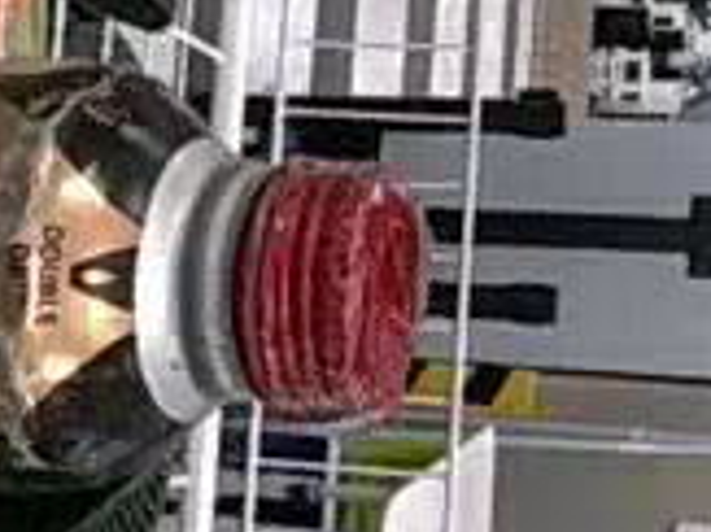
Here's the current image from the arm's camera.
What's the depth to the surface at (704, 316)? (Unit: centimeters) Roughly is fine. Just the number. 191
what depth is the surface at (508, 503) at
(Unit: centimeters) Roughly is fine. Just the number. 198
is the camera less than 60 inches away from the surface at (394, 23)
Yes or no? No.
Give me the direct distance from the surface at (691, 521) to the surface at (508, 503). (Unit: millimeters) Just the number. 381
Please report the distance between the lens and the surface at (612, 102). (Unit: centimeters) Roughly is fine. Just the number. 877
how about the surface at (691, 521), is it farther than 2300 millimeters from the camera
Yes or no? No.
